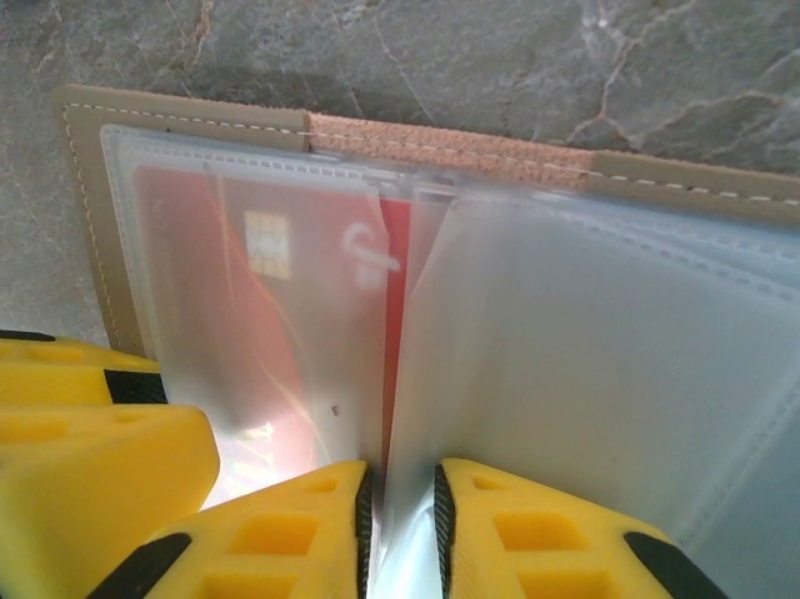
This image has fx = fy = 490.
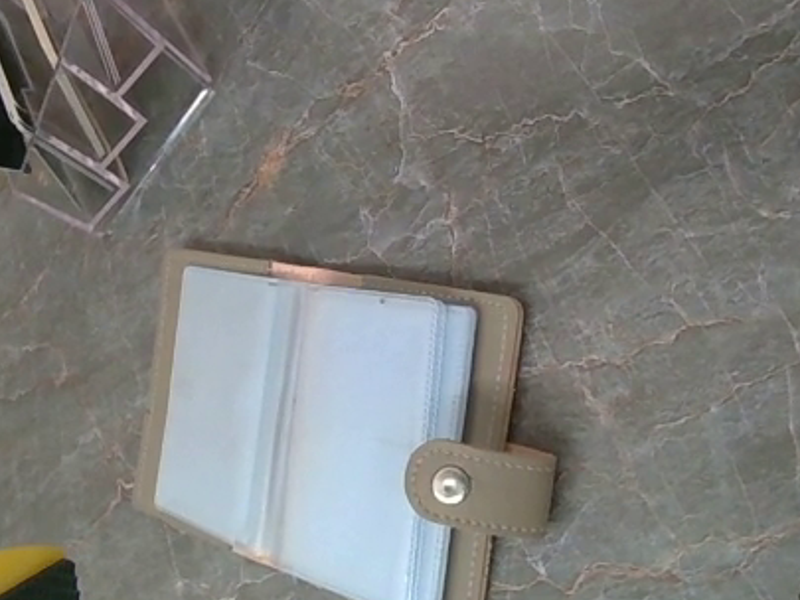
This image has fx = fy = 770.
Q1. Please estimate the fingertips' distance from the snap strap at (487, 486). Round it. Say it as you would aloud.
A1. eleven centimetres

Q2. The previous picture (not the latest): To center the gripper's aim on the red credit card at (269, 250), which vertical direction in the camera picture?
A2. up

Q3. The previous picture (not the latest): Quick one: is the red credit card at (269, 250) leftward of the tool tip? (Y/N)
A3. Y

